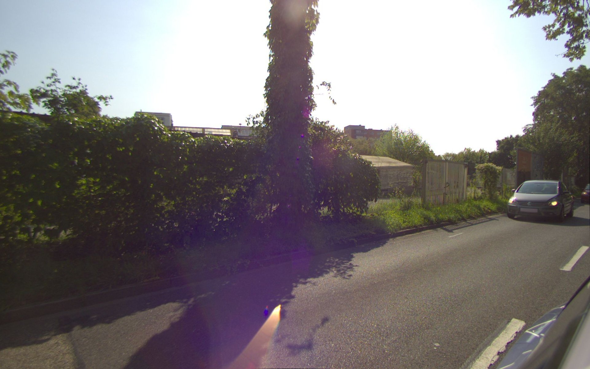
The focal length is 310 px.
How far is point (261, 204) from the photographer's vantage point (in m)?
6.95

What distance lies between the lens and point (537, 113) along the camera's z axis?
1578 inches

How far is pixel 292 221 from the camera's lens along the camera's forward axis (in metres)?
6.75

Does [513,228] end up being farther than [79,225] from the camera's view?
Yes

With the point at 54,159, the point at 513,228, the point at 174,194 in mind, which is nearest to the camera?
the point at 54,159

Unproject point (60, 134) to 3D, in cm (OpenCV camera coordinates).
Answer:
(-327, -64, 433)

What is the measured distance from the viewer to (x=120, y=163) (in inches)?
193

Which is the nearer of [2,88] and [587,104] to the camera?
[2,88]

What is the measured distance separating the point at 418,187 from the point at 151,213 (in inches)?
378

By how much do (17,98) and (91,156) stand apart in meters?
1.45

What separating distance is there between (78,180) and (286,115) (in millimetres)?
3885

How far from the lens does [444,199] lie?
13069 mm

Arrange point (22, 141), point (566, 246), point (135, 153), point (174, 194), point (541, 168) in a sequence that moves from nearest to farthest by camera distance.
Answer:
point (22, 141) → point (135, 153) → point (174, 194) → point (566, 246) → point (541, 168)

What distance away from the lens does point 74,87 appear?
4.15m

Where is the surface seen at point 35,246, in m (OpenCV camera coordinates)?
(-3.80, 0.94, 4.54)

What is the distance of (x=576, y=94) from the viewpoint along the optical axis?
3781cm

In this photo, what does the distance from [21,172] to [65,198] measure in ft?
1.94

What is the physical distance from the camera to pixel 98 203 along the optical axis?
4683mm

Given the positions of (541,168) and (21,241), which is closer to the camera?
(21,241)

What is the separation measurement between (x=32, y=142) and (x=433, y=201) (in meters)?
12.5

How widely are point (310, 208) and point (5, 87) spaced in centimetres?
542

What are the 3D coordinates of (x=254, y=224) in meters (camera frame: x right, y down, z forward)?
(-0.83, 0.95, 6.92)

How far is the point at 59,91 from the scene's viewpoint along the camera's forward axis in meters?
4.14
